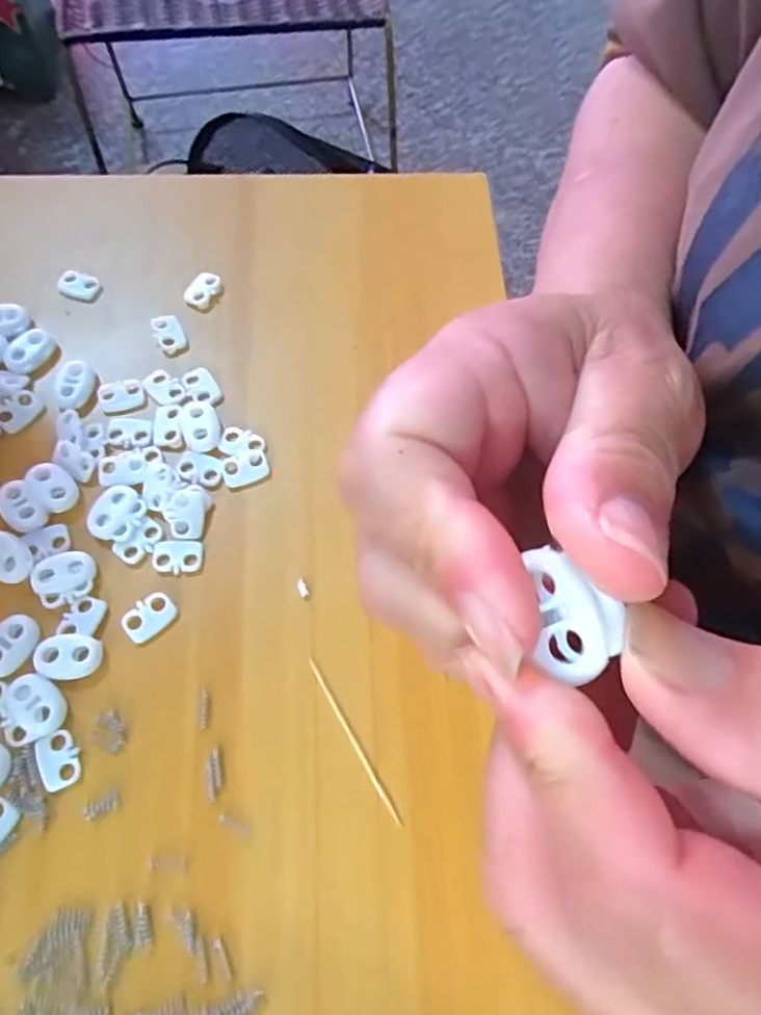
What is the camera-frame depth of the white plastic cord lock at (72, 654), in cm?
22.7
